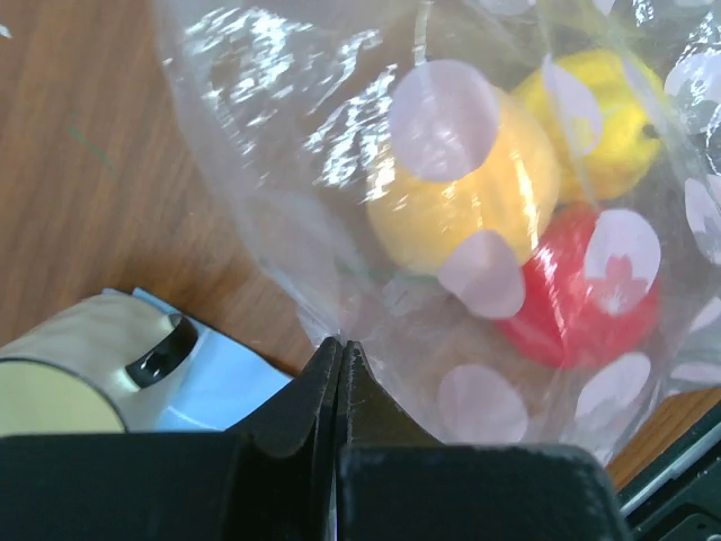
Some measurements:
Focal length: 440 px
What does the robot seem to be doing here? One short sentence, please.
It seems to be reaching toward a clear bag with colourful fruit-like items in it.
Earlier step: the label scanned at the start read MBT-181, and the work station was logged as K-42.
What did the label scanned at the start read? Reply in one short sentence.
The label read MBT-181.
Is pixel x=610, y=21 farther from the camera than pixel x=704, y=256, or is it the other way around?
Pixel x=704, y=256.
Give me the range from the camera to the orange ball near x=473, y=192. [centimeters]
20.6 cm.
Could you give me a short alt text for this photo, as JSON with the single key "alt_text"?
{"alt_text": "A dark gripper above a wooden surface with a clear polka-dot bag of colourful fruit-like items and a mug on its side by a light blue cloth"}
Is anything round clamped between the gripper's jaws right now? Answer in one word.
No
